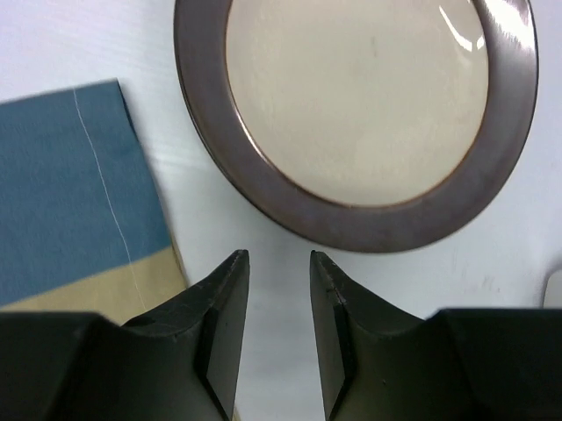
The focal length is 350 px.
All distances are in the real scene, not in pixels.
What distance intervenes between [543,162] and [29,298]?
35.9 cm

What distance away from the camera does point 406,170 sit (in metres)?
0.222

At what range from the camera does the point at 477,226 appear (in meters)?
0.251

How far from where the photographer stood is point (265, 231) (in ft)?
0.691

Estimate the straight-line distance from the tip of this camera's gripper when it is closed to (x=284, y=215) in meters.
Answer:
0.037

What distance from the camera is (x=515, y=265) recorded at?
260 mm

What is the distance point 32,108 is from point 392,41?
21.7cm

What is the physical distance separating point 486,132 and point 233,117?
168mm

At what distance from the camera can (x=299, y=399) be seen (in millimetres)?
217

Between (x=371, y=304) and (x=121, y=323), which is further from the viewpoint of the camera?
(x=121, y=323)

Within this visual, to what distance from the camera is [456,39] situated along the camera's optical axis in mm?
231

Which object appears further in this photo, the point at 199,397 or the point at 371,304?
the point at 371,304

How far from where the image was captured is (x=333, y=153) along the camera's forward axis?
0.713 ft

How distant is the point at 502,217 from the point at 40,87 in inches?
12.26

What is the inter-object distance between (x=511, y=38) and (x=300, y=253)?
20.2 cm

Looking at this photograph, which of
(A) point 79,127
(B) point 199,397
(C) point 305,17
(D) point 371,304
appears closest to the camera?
(B) point 199,397

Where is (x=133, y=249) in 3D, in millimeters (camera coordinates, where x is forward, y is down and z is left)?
(191, 22, 80)

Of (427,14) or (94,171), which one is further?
(427,14)

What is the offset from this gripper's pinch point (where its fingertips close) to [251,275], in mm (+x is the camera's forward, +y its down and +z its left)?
(59, 19, 16)

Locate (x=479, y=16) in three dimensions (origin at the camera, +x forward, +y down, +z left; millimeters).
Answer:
(231, -131, -137)

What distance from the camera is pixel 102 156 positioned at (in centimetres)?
18.6

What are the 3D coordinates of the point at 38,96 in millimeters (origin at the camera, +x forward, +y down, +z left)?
(179, -59, 125)

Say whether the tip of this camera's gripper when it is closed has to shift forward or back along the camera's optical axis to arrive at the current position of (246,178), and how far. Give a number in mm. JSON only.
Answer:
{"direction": "forward", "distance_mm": 32}

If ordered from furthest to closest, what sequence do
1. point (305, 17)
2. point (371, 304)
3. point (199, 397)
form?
point (305, 17) → point (371, 304) → point (199, 397)

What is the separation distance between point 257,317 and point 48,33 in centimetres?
19.4

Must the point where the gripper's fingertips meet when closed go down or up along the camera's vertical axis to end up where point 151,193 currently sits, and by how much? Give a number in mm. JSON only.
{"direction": "up", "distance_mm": 30}

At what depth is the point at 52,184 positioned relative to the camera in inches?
7.09
